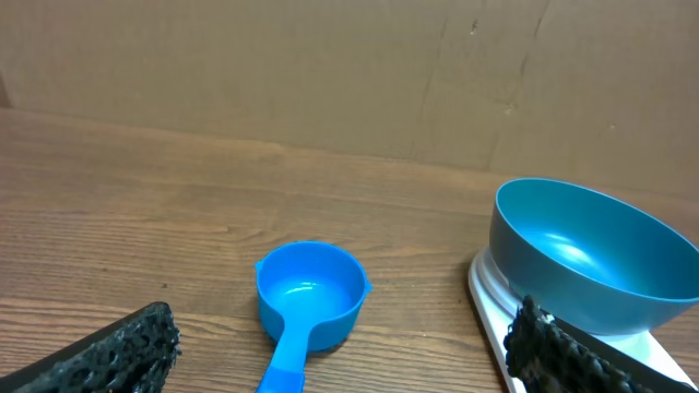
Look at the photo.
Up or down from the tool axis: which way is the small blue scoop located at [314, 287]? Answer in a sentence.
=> You'd move down.
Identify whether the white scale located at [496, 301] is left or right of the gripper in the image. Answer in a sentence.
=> I'd say right.
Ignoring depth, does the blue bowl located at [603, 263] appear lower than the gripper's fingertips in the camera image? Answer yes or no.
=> No.
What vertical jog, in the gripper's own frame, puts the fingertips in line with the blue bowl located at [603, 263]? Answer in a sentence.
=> You'd move 0.144 m down.
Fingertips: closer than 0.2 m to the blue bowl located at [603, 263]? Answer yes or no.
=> no
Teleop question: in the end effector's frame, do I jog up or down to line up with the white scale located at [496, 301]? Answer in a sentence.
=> The gripper should go down.
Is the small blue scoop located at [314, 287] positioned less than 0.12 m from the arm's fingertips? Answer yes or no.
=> no
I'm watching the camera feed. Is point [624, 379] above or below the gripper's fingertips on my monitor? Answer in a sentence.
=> Point [624, 379] appears below the gripper's fingertips in the picture.
